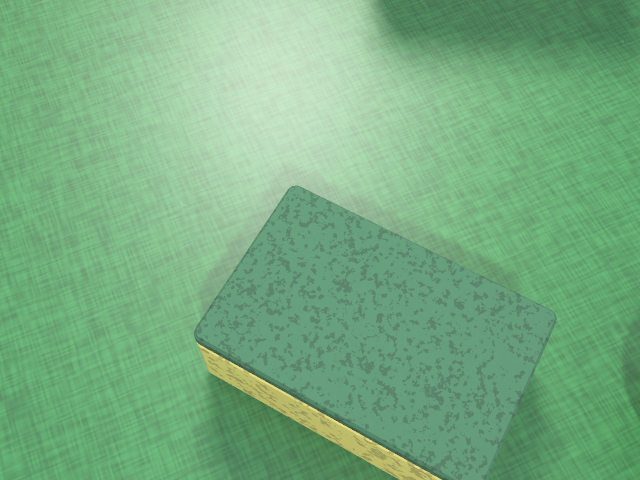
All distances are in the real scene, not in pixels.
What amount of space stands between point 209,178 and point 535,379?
159 mm

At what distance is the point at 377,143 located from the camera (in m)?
0.343

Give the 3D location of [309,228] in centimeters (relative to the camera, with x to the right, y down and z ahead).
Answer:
(-0.4, -0.4, 27.7)

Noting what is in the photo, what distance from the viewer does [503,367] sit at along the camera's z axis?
25.5 cm

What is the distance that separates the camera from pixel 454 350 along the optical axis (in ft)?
0.845

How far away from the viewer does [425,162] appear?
33.9cm

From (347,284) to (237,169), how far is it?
0.094 m

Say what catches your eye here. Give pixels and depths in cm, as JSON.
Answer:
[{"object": "sponge", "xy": [375, 341], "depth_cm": 25.9}]

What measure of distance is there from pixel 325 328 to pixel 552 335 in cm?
10.0

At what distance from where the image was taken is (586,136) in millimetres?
346

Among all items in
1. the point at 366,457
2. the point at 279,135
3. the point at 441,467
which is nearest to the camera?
the point at 441,467

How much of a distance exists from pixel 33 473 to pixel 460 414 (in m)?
0.155

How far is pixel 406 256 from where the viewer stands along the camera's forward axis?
273mm

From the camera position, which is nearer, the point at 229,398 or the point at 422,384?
the point at 422,384

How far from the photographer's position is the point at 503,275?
315 millimetres

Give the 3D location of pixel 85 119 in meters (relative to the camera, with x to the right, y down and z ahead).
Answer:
(-0.106, -0.055, 0.346)

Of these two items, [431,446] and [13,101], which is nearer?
[431,446]

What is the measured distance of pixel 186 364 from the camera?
296 mm
